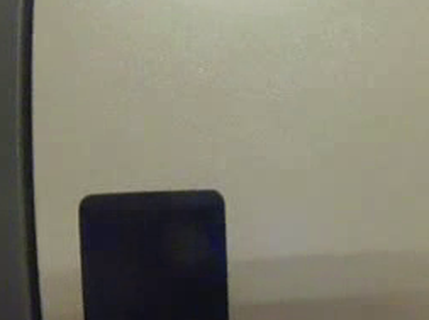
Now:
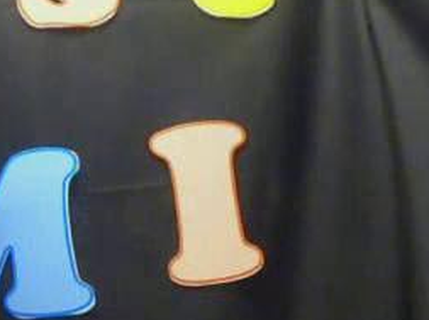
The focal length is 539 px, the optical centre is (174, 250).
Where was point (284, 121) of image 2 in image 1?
out of view
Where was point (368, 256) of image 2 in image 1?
out of view
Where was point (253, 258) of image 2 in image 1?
out of view
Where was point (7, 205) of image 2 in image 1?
hidden
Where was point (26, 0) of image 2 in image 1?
hidden
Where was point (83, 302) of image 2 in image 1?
out of view
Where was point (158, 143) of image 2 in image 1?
hidden
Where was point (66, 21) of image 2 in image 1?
hidden
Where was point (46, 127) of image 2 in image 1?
hidden
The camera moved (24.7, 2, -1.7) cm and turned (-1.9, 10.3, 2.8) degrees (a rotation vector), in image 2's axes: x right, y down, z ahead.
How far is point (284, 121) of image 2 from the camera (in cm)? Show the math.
In image 1: out of view, so can't triangulate
Depth ~ 89.3 cm
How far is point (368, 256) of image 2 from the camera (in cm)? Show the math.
In image 1: out of view, so can't triangulate
Depth ~ 87.2 cm
